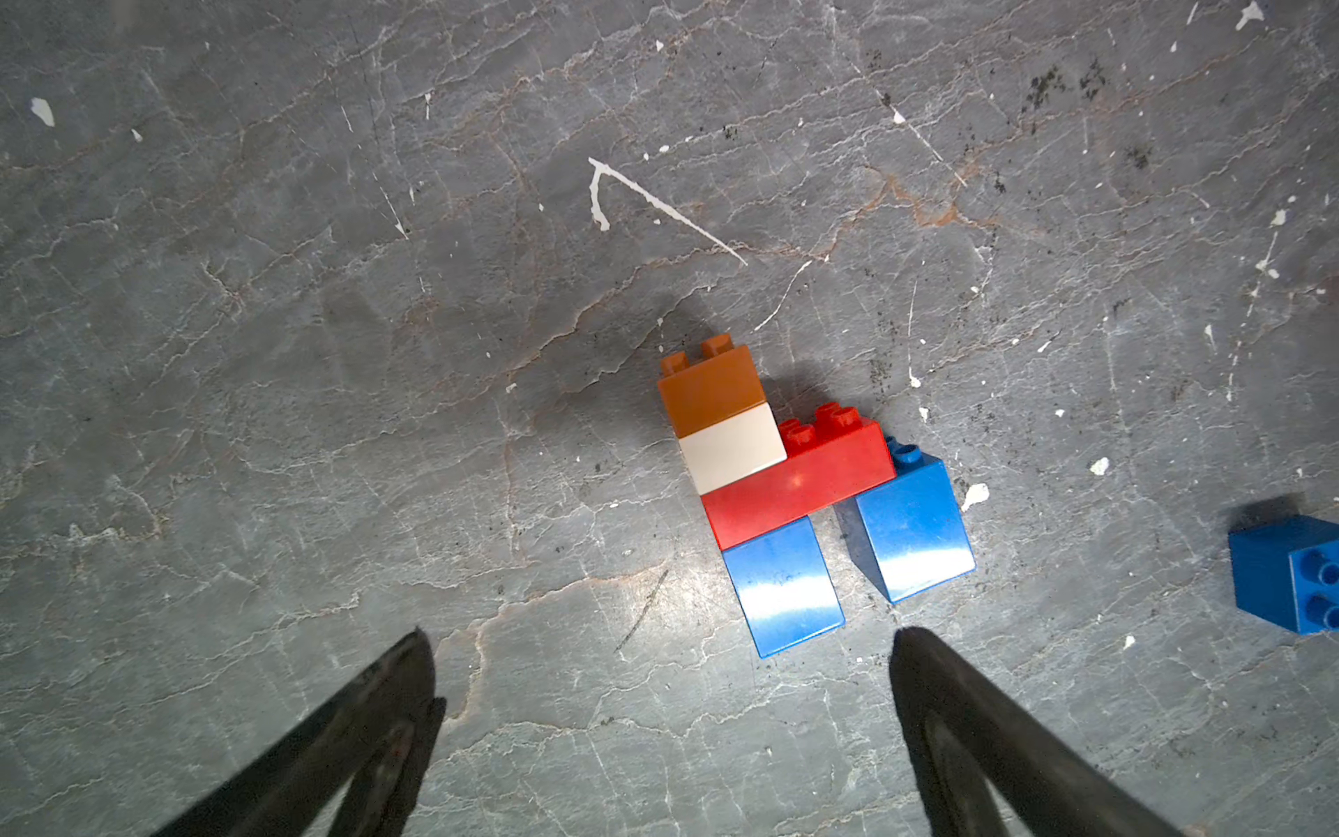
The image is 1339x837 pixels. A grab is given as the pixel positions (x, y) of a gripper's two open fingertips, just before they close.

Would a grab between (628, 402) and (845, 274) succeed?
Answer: No

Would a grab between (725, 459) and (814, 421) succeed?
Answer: No

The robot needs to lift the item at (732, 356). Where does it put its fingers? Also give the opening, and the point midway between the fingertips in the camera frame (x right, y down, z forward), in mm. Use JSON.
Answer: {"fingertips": [[695, 533], [908, 414]], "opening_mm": 90, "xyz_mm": [50, 25, 177]}

